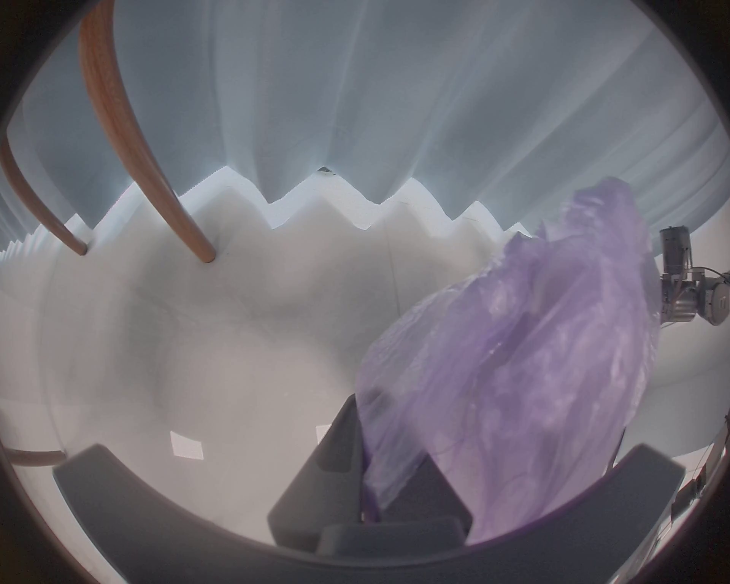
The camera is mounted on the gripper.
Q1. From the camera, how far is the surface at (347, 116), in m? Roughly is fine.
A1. The depth is 0.24 m.

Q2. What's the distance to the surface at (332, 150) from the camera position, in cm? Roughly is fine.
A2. 31 cm from the camera.

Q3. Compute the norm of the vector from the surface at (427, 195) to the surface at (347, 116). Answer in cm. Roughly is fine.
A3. 30 cm or so.

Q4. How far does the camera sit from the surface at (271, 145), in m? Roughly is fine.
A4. It's roughly 0.22 m from the lens.

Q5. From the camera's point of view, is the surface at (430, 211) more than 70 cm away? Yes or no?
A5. No

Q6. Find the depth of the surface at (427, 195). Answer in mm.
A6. The camera is 472 mm from the surface at (427, 195).

